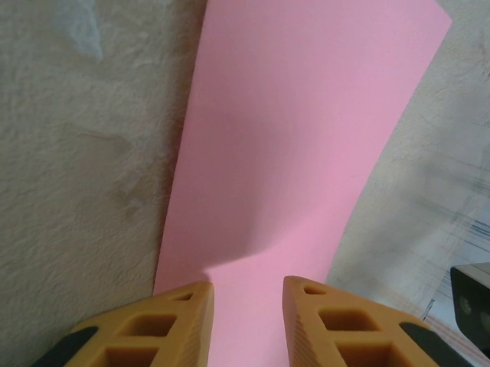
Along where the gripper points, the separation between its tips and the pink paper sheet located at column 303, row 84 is 0.018 m.
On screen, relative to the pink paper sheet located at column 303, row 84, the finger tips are lower.
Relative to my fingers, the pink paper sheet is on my right.
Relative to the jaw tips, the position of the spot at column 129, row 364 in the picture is lower.
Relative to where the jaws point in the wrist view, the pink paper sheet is 0.060 m up.
